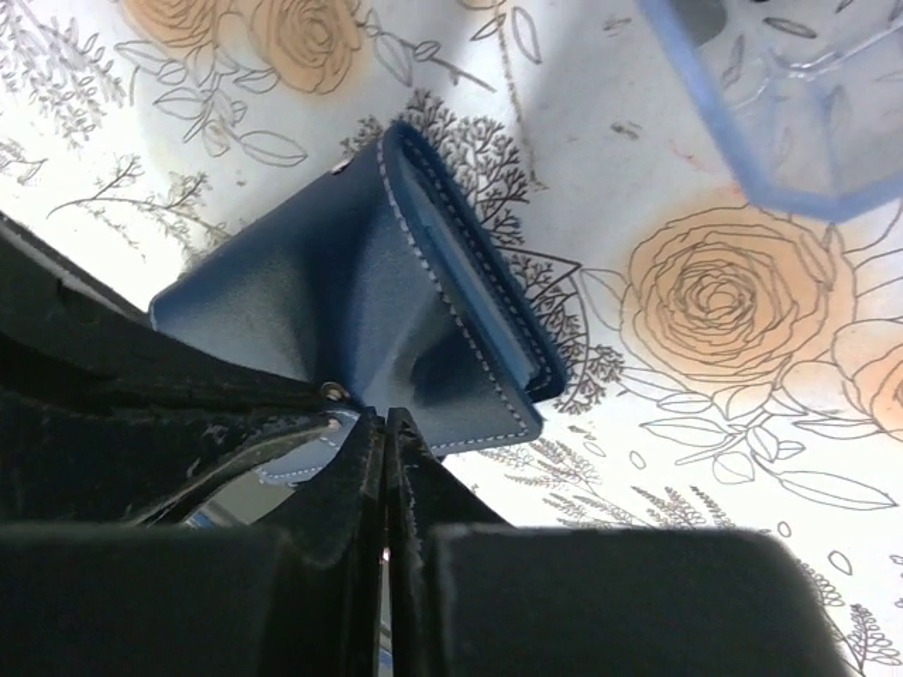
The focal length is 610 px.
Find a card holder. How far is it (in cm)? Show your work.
Location: (356, 295)
Opposite edges: (275, 209), (445, 453)
Size in the image = √((445 − 275)² + (453 − 209)²) = 297 px
Actual size ≈ 7.5 cm
Depth = focal length × actual size / size in the image = 610 × 7.5 / 297 = 15.4 cm
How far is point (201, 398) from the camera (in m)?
0.12
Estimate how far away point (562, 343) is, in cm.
14.3
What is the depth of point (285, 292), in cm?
15.2
